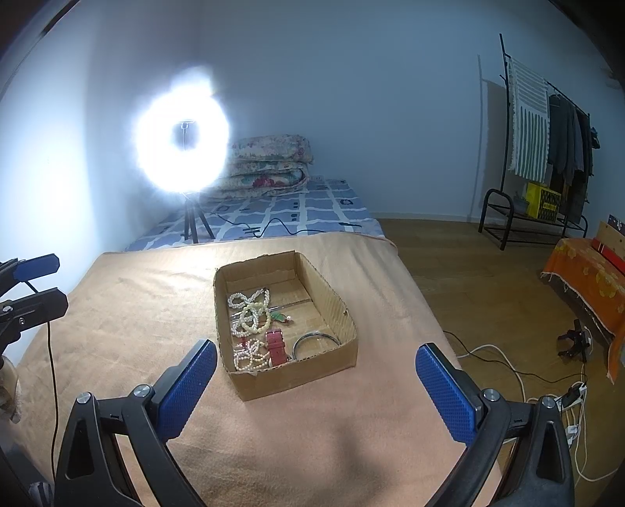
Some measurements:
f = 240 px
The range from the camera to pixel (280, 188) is 1217 millimetres.
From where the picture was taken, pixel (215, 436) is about 224 millimetres away.
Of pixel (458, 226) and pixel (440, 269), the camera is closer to pixel (440, 269).
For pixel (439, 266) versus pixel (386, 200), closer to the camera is pixel (439, 266).
